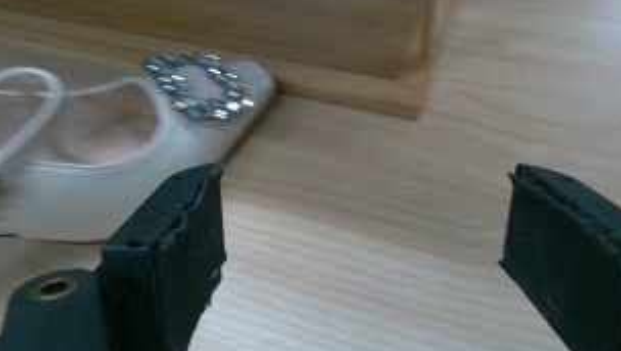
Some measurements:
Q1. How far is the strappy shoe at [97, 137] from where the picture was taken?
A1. 26.1 centimeters

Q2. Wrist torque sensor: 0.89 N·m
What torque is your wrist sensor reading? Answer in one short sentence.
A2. My wrist torque sensor reads 0.89 N·m.

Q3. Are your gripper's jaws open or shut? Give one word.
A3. Open

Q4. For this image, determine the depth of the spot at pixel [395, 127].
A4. 25.4 centimeters

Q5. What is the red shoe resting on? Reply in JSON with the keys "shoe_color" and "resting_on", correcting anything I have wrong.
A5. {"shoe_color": "white, not red", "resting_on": "a light wood-grain surface"}

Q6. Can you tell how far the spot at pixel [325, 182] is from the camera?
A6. 23.2 centimeters

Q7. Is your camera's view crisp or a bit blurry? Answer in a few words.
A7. A bit blurry

